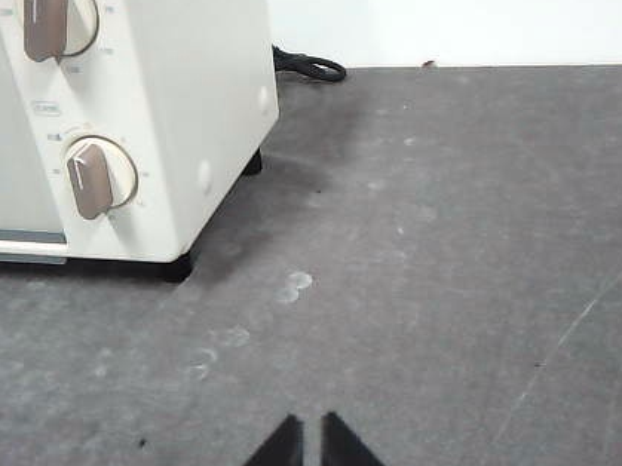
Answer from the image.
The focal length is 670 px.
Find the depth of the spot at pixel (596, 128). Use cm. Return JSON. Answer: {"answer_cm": 53.1}
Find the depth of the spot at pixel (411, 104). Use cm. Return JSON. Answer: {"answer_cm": 60.3}
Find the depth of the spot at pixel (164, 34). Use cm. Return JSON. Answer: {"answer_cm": 31.5}
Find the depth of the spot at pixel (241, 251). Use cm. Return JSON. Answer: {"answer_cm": 40.6}
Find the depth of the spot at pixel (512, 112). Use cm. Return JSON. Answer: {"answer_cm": 57.3}
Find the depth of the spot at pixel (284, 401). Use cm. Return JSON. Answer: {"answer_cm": 29.2}
